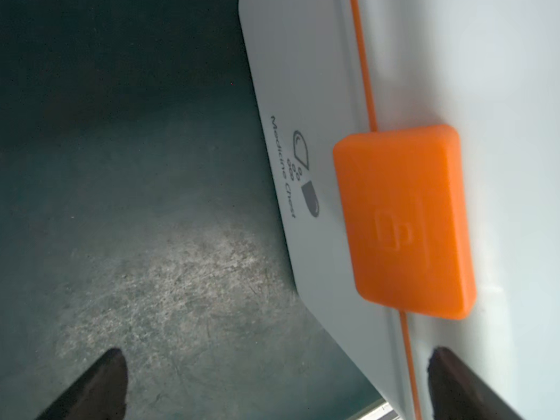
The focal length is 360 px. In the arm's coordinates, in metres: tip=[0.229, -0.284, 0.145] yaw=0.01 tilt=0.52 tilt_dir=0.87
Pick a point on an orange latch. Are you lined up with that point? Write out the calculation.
Orange latch: at (404, 222)
Spot straight below the gripper: (201, 243)
Gap right in the picture ≈ 0.034 m
Gap up in the picture ≈ 0.038 m
Picture right, in the arm's axes = (cos(yaw), sin(yaw)) = (cos(0.01), sin(0.01)) = (1.000, 0.010)
Picture up, in the arm's axes = (-sin(yaw), cos(yaw)) = (-0.010, 1.000)
Move = gap right × picture right + gap up × picture up = 0.034 × (1.000, 0.010) + 0.038 × (-0.010, 1.000) = (0.034, 0.038) m
Goal = tip + move = (0.229, -0.284) + (0.034, 0.038) = (0.263, -0.246) m
Distance to move = √(0.034² + 0.038²) = 0.051 m
Lined up (within 0.02 m)? 0.051 ≥ 0.02, so no
